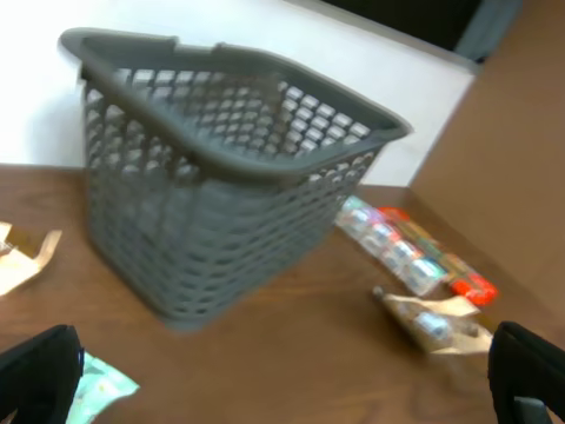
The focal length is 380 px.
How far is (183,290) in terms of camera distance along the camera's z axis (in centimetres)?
41.6

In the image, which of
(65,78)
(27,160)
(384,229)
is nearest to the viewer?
(65,78)

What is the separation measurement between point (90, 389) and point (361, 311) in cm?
42.7

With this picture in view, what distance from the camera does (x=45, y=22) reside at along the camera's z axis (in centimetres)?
51.7

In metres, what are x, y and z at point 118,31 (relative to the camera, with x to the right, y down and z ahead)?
(-0.252, -0.277, 0.570)

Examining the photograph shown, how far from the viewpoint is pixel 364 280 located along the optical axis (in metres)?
0.708

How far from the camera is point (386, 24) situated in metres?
0.858

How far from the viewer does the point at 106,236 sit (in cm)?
46.5

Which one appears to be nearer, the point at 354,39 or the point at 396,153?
the point at 354,39

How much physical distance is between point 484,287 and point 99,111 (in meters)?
0.747

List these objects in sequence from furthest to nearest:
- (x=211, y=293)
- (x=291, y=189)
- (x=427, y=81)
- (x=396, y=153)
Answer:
(x=396, y=153) → (x=427, y=81) → (x=211, y=293) → (x=291, y=189)

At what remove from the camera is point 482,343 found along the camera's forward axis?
0.624m

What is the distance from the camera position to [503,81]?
96.9cm

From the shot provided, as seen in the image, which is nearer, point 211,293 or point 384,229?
point 211,293

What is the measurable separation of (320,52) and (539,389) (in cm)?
77.7

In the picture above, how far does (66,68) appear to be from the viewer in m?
0.564

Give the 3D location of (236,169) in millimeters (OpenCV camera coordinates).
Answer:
(-36, -33, 291)

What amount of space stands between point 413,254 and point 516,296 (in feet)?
1.113

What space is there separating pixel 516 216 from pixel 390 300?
500mm

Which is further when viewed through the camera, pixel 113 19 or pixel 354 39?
pixel 354 39

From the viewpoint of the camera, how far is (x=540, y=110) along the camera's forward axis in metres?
0.902

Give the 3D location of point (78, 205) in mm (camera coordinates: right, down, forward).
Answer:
(-322, -10, 584)

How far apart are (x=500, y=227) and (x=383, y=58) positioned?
510mm
